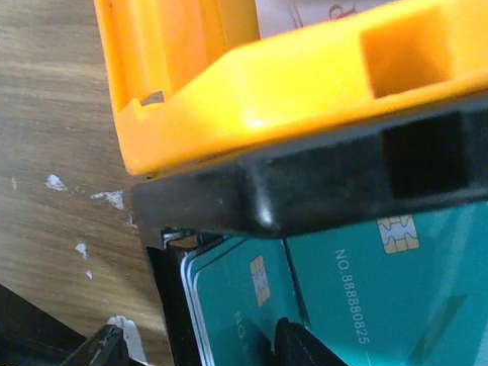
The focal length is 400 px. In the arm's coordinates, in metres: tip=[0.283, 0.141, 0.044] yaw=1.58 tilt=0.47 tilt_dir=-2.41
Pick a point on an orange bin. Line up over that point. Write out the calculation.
Orange bin: at (201, 92)
Spot straight below the gripper: (201, 345)
Offset right in the picture ≈ 0.014 m
Offset up in the picture ≈ 0.052 m
Picture right, in the arm's axes = (cos(yaw), sin(yaw)) = (cos(1.58), sin(1.58)) = (-0.009, 1.000)
Picture up, in the arm's axes = (-sin(yaw), cos(yaw)) = (-1.000, -0.009)
Move = offset right * picture right + offset up * picture up = 0.014 * (-0.009, 1.000) + 0.052 * (-1.000, -0.009) = (-0.052, 0.014) m
Target = tip + move = (0.283, 0.141) + (-0.052, 0.014) = (0.231, 0.155) m
Distance to move = sqrt((-0.052)^2 + 0.014^2) = 0.054 m
Already lined up (within 0.02 m)? 0.054 >= 0.02, so no
